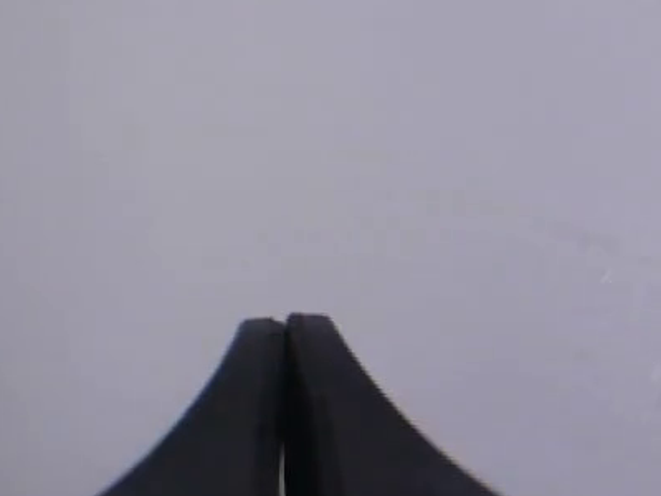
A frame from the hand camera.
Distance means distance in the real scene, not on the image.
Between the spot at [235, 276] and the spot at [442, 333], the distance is 7.5 cm.
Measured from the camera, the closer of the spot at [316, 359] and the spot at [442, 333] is the spot at [316, 359].
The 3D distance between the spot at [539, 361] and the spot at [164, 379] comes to 13.2 cm.
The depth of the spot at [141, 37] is 25.6 cm.
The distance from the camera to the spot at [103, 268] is 27.9 cm.
